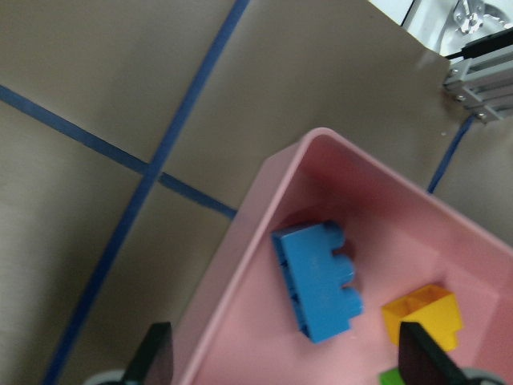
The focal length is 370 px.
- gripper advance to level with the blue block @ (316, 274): 0.144 meters
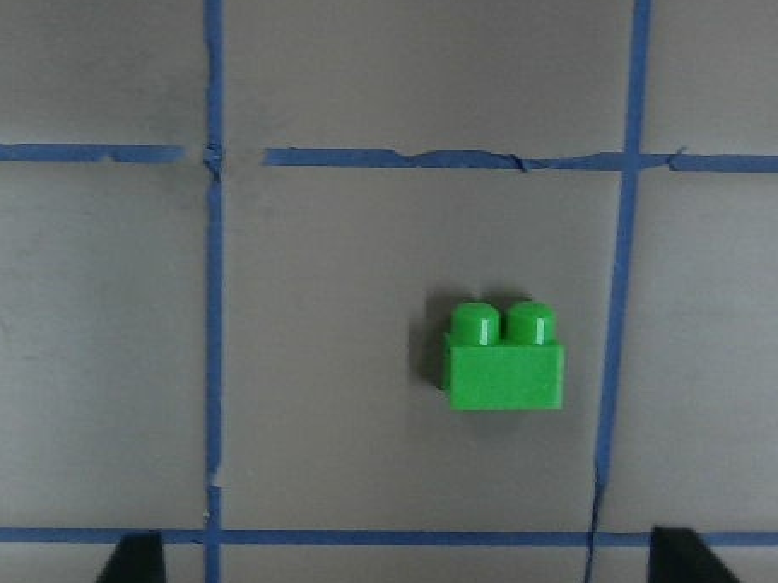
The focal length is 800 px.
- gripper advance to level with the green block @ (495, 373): 0.285 meters
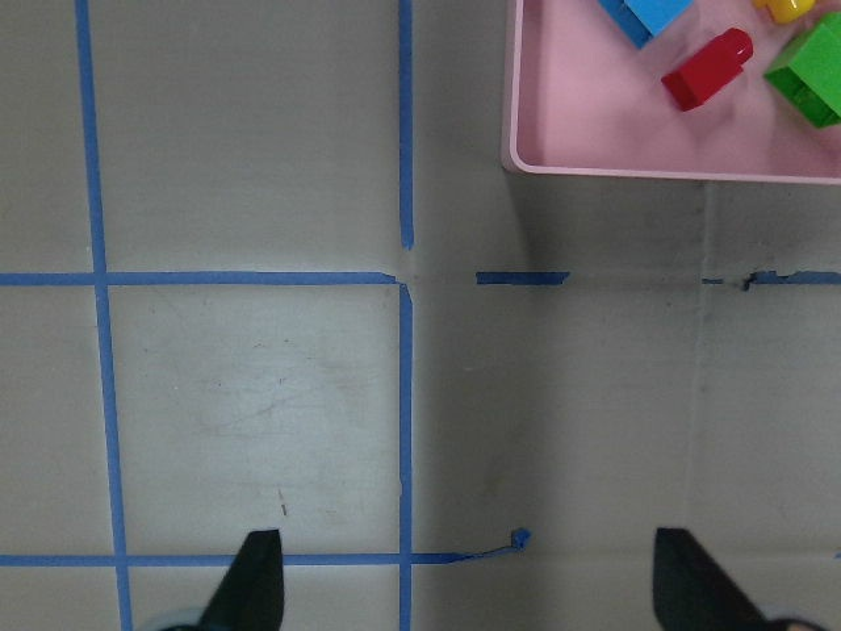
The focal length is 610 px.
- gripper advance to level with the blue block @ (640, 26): 0.312 meters
